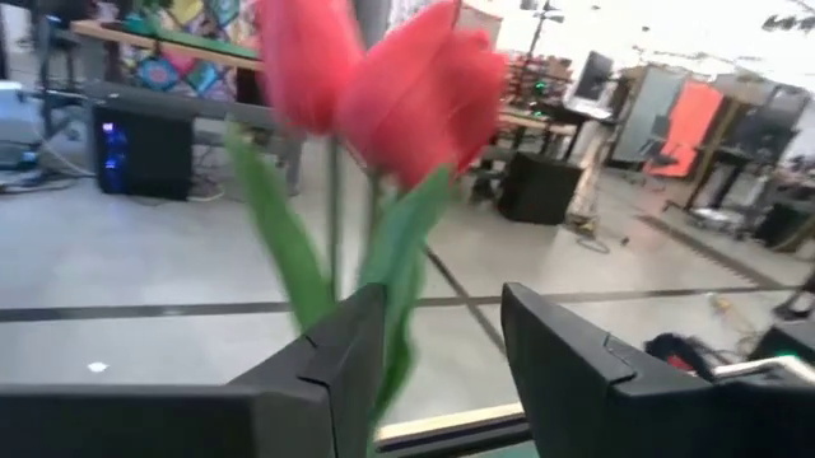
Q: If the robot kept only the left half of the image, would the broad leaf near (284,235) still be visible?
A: yes
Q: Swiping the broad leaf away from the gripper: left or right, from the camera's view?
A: left
